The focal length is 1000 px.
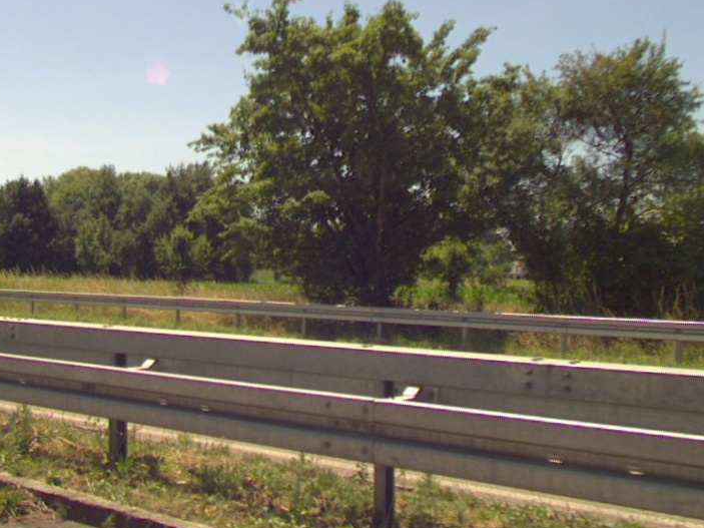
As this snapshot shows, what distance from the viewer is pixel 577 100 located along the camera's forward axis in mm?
22222

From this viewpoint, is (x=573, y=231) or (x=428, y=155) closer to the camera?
(x=573, y=231)

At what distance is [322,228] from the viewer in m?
29.8

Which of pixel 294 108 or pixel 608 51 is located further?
pixel 294 108

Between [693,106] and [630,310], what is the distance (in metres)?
4.28

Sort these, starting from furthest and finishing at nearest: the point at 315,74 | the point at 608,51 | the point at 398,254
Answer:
1. the point at 398,254
2. the point at 315,74
3. the point at 608,51

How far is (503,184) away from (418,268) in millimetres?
3457

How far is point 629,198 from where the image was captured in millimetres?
22185

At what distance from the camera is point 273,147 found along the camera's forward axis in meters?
27.4

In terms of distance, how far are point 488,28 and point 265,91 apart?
5.59 meters

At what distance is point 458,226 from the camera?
955 inches

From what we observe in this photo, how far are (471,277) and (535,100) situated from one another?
4.19 m

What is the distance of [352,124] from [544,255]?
5356 millimetres

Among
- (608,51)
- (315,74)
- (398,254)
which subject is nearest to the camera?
(608,51)

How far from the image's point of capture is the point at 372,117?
23893 mm

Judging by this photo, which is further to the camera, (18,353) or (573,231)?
(573,231)

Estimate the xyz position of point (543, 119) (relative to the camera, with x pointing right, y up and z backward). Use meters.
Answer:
(4.05, 3.07, -22.66)

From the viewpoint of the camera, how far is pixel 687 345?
19.7m

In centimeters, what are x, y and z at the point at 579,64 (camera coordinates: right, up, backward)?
(478, 419, -2261)

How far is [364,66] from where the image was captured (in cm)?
2253

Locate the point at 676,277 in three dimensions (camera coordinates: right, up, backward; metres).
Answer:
(6.58, -0.24, -22.24)

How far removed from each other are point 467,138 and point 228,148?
7.02m

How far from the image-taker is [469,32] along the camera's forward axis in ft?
82.7
